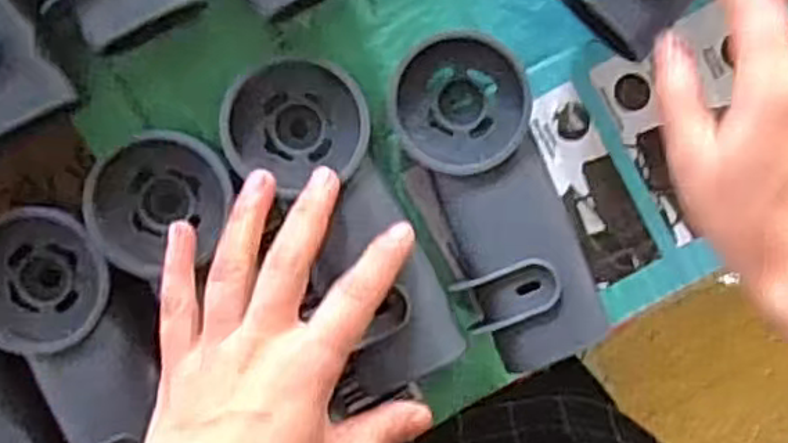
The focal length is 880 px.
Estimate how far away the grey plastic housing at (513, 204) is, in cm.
42.3
